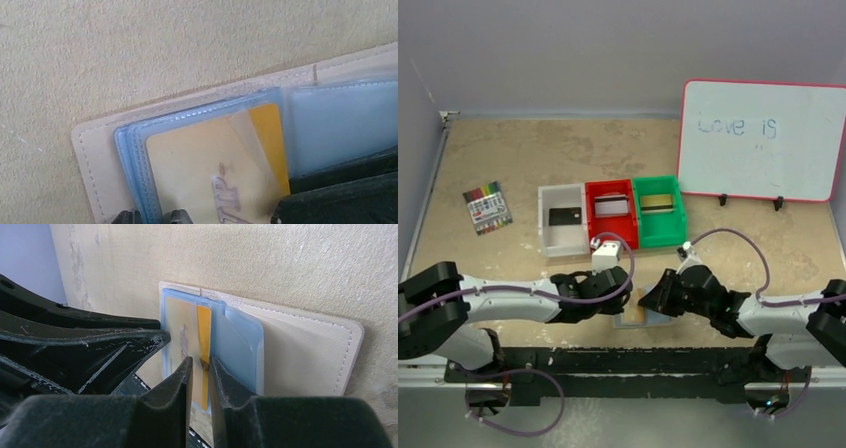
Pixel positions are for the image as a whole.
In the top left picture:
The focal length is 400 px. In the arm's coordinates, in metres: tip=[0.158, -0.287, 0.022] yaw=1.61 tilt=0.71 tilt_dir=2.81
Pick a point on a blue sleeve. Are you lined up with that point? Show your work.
Blue sleeve: pixel (131, 149)
Going straight down, the gripper lands at: (149, 211)
Gap right in the picture ≈ -0.007 m
Gap up in the picture ≈ 0.025 m
Picture right, in the arm's axes = (cos(yaw), sin(yaw)) = (cos(1.61), sin(1.61)) = (-0.039, 0.999)
Picture up, in the arm's axes = (-sin(yaw), cos(yaw)) = (-0.999, -0.039)
Move = gap right · picture right + gap up · picture up = -0.007 · (-0.039, 0.999) + 0.025 · (-0.999, -0.039) = (-0.025, -0.008) m
New position = tip + move = (0.158, -0.287) + (-0.025, -0.008) = (0.133, -0.295) m
Length of the move = √((-0.025)² + (-0.008)²) = 0.026 m
Lined up (within 0.02 m)? 0.026 ≥ 0.02, so no
